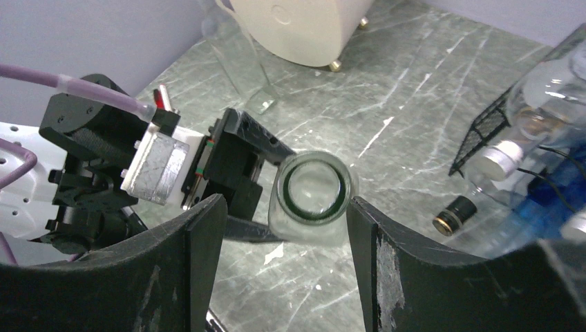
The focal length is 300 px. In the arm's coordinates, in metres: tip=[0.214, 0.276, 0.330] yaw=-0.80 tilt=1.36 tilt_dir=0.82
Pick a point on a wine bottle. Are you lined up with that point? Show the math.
Wine bottle: pixel (312, 196)
Going straight down, the gripper lands at: (341, 281)
Offset right in the picture ≈ 0.004 m
Offset up in the picture ≈ 0.024 m
Picture right, in the arm's axes = (cos(yaw), sin(yaw)) = (cos(-0.80), sin(-0.80)) = (0.697, -0.717)
Picture up, in the arm's axes = (-sin(yaw), cos(yaw)) = (0.717, 0.697)
Move = offset right × picture right + offset up × picture up = 0.004 × (0.697, -0.717) + 0.024 × (0.717, 0.697) = (0.020, 0.014) m
Target = tip + move = (0.214, 0.276) + (0.020, 0.014) = (0.234, 0.290) m
Length of the move = √(0.020² + 0.014²) = 0.024 m
Lined up (within 0.02 m)? 0.024 ≥ 0.02, so no
